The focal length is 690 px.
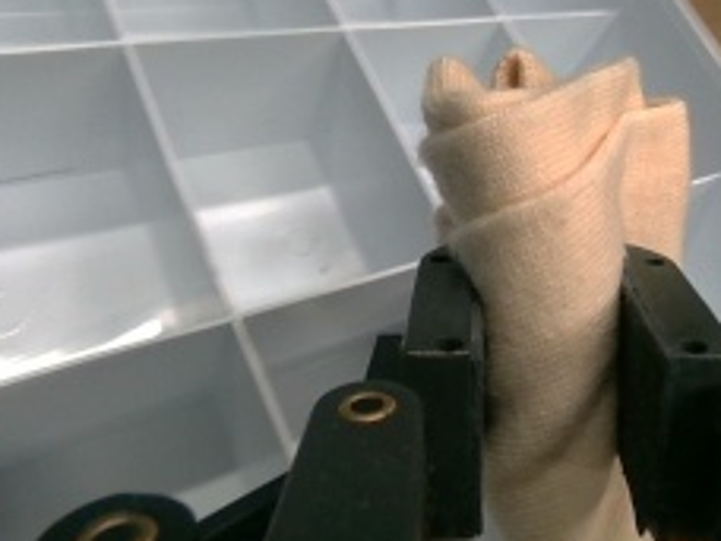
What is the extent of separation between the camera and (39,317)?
0.663 ft

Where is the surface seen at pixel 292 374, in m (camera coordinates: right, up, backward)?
(-0.019, -0.030, -0.206)

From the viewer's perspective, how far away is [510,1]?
0.981 feet

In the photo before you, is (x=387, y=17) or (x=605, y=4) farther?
(x=387, y=17)

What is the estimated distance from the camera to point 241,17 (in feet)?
0.88

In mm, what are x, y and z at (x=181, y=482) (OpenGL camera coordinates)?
(-46, -56, -191)

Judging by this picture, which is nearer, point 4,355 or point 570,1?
point 4,355

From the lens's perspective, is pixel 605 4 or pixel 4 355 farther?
pixel 605 4

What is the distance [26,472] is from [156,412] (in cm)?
3.1

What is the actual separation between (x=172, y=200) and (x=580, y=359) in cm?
12.7

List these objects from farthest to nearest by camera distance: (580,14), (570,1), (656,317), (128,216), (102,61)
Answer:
(570,1) > (580,14) > (128,216) > (102,61) > (656,317)

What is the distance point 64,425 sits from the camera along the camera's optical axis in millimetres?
173

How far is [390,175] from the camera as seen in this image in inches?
8.06

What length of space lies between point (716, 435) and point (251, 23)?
23.7cm

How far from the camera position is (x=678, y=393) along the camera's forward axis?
0.224 ft

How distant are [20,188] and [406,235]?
0.369ft

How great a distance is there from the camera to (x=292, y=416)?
8.18 inches

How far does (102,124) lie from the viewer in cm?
20.6

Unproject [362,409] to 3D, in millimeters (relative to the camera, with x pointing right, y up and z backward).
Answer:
(0, -14, -70)

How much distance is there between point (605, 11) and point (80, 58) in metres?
0.19

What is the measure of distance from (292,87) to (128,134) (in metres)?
0.05

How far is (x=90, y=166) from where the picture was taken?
8.71 inches

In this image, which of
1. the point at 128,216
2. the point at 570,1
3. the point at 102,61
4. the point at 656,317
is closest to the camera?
the point at 656,317
